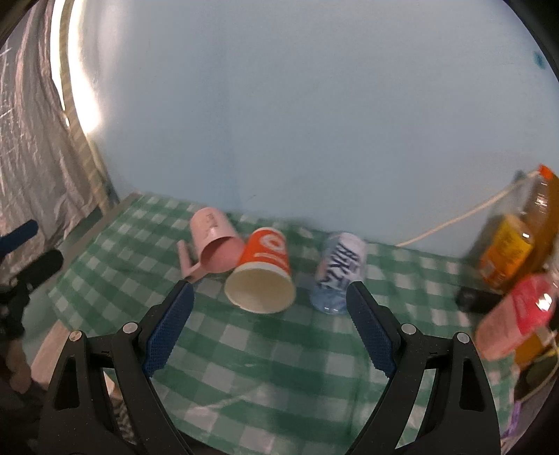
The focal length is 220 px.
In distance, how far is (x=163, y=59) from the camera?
11.06 inches

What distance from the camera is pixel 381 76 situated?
21.3 cm

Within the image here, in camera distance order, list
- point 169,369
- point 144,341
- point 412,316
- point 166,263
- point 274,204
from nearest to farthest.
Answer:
point 144,341, point 169,369, point 412,316, point 166,263, point 274,204

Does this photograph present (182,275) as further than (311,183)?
No

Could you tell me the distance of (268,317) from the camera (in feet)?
0.914

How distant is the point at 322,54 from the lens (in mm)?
222

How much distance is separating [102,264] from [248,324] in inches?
12.87

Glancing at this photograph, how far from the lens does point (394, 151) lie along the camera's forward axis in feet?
0.901

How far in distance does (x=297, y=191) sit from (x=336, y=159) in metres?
0.094

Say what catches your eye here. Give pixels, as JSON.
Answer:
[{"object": "white cable", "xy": [454, 221]}, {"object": "orange drink bottle", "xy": [514, 245]}, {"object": "red drink bottle", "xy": [514, 322]}, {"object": "pink cup", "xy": [215, 242]}]

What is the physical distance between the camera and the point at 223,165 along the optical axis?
0.401 meters

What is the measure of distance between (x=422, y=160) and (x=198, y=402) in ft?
1.481

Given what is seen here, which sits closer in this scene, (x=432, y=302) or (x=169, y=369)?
(x=169, y=369)

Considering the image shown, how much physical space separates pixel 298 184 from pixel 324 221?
8.9cm

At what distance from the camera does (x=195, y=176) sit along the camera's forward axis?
0.442 meters

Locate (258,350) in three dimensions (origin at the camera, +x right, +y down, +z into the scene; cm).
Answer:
(-1.7, 15.5, 24.2)

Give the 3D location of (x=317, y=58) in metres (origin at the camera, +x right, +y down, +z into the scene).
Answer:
(0.064, -0.234, 0.228)

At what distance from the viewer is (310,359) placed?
22.9 cm
